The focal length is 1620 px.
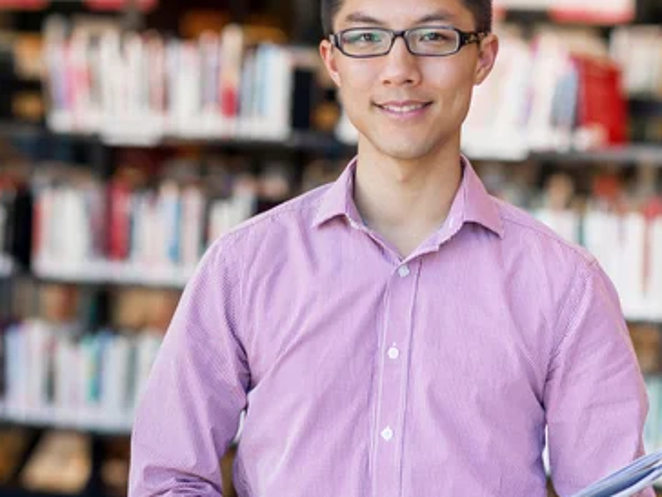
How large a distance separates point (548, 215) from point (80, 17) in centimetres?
779

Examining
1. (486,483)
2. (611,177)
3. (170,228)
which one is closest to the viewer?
(486,483)

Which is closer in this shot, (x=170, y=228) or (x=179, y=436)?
(x=179, y=436)

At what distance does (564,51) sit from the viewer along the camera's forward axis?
485cm

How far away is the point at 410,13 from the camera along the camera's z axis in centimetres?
180

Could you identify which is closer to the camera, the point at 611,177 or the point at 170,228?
the point at 170,228

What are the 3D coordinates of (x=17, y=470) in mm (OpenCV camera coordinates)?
(-1147, 812, 5866)

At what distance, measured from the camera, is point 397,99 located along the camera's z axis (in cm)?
179

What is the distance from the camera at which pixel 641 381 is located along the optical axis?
72.7 inches

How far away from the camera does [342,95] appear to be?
1850 millimetres

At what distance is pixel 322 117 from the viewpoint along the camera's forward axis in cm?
577

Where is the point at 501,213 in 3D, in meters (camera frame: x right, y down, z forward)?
(0.20, -0.04, 1.89)

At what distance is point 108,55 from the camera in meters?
5.18

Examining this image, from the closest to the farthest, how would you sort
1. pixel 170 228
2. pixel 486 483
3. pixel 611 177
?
pixel 486 483 < pixel 170 228 < pixel 611 177

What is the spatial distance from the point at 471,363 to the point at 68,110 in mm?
3643

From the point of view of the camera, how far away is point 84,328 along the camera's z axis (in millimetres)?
5384

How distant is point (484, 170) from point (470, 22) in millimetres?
4292

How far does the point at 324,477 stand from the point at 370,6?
53cm

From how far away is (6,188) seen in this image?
17.2 ft

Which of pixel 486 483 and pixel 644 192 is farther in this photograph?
pixel 644 192

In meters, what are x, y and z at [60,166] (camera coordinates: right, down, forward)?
(-1.01, -0.31, 6.03)

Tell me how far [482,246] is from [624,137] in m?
3.51

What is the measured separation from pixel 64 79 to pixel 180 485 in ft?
11.6
